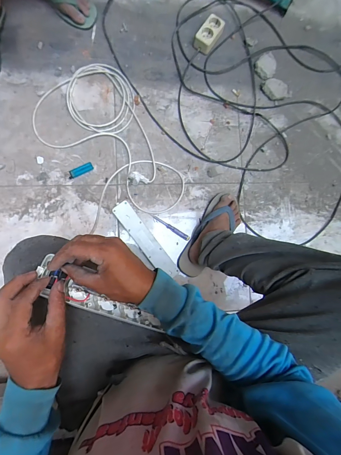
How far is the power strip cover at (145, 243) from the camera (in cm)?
74.3
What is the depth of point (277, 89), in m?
0.82
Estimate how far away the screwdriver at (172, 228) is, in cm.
76.0
